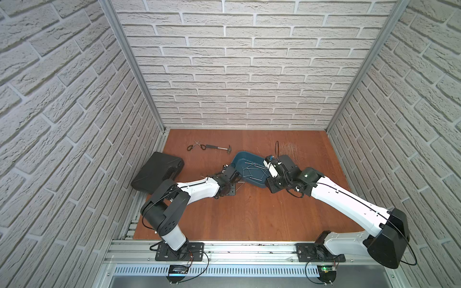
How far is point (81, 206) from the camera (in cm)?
61.6
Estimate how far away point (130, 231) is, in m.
0.832
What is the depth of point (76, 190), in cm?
59.4
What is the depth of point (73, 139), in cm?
57.9
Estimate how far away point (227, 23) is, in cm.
76.8
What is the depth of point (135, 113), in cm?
94.2
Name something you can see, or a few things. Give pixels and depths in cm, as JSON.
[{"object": "aluminium front rail", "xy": [219, 260], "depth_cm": 74.8}, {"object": "small black-handled hammer", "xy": [229, 149], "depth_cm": 110.3}, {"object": "teal plastic storage box", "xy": [253, 169], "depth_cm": 102.2}, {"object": "black plastic tool case", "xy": [160, 166], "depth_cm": 96.5}, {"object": "black-handled scissors", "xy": [190, 147], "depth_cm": 112.0}]
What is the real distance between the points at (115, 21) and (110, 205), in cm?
79.3
